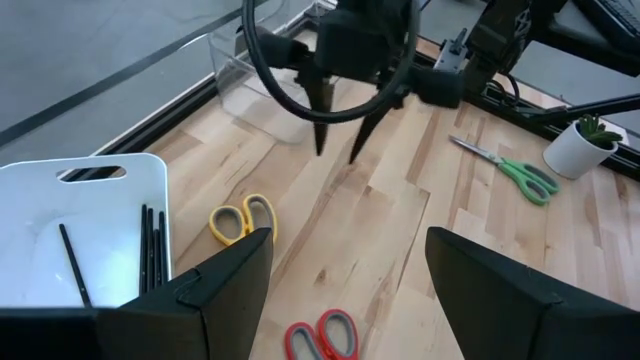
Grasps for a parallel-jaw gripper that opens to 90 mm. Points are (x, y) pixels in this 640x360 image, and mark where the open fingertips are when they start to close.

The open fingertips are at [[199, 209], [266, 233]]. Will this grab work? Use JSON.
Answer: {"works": false, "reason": "blocked"}

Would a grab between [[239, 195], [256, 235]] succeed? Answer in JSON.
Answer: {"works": true}

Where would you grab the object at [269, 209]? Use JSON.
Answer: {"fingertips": [[235, 188], [257, 245]]}

